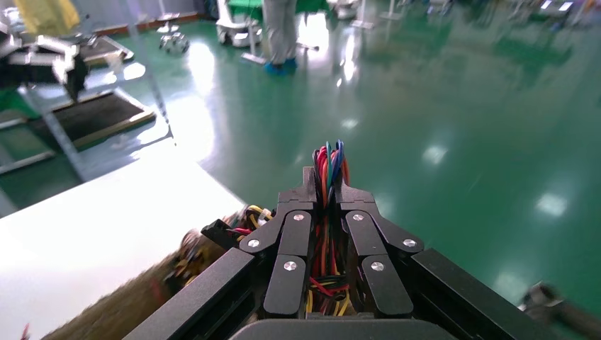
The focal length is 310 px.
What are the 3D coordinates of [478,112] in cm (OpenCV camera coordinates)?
(144.9, -50.4, 252.7)

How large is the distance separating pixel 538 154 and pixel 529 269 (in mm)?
1027

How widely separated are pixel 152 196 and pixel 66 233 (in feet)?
0.728

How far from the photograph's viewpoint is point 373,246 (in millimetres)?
97

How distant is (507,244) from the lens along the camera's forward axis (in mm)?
1542

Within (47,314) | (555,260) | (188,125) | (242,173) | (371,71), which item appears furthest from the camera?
(371,71)

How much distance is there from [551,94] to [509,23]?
2294mm

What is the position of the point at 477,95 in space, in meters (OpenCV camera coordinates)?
(1.568, -0.703, 2.755)

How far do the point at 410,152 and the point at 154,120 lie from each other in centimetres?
166.6

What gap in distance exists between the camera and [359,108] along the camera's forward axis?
2664mm

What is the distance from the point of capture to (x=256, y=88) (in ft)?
10.014

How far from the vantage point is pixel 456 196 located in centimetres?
181.2

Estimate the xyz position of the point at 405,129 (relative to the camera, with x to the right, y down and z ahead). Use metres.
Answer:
(0.790, -0.336, 2.383)

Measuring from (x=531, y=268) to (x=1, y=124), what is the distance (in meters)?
3.633

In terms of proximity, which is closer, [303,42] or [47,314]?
[47,314]

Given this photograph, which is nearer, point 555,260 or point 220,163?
point 555,260

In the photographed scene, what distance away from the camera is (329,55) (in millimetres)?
3695

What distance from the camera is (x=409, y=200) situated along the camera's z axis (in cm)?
180.1

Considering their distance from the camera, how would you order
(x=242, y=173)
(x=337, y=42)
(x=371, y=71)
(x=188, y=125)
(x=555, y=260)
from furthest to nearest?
1. (x=337, y=42)
2. (x=371, y=71)
3. (x=188, y=125)
4. (x=242, y=173)
5. (x=555, y=260)

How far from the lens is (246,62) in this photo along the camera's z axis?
365.5cm

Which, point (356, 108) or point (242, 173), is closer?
point (242, 173)

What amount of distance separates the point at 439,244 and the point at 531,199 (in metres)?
0.689

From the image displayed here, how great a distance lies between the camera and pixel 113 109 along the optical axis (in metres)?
1.780
